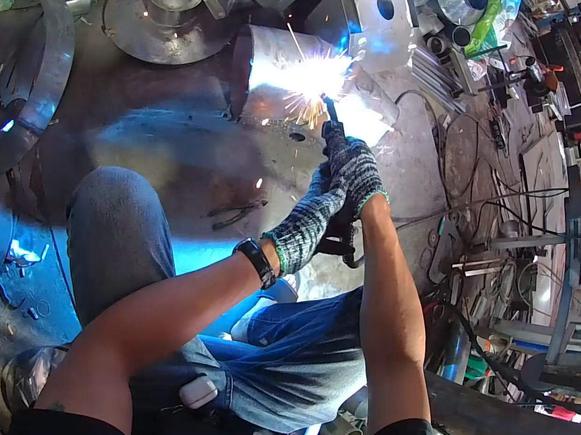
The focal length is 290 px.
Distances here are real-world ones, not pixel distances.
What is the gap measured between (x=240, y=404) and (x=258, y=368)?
0.247 ft

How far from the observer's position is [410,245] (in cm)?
112.8

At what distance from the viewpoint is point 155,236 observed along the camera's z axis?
0.31 metres

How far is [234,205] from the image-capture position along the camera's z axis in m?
0.79

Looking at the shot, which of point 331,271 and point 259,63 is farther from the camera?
point 331,271

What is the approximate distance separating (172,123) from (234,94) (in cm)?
18.8

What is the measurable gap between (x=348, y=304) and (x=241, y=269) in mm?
243

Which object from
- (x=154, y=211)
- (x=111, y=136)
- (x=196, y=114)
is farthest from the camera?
(x=196, y=114)

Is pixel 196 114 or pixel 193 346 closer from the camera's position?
pixel 193 346

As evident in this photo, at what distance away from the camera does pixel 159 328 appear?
0.27 meters

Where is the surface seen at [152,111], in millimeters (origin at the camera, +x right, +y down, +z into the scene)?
(-369, -282, 680)

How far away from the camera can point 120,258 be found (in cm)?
27.7

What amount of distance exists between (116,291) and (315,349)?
335mm

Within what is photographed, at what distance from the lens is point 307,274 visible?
90.6cm

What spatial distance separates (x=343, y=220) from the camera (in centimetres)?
47.7

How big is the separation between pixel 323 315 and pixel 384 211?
9.39 inches

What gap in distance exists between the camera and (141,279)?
0.974ft

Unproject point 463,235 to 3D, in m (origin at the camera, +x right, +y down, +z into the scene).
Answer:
(0.911, 0.112, 1.328)

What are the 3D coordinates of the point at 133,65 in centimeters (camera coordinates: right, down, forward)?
(-44.2, -43.1, 65.5)

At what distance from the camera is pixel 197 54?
2.364 feet

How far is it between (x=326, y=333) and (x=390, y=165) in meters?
0.78

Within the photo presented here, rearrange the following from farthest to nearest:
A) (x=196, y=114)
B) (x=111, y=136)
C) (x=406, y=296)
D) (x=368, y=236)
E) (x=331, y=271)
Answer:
(x=331, y=271) > (x=196, y=114) > (x=111, y=136) > (x=368, y=236) > (x=406, y=296)

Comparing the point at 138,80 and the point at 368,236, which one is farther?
the point at 138,80
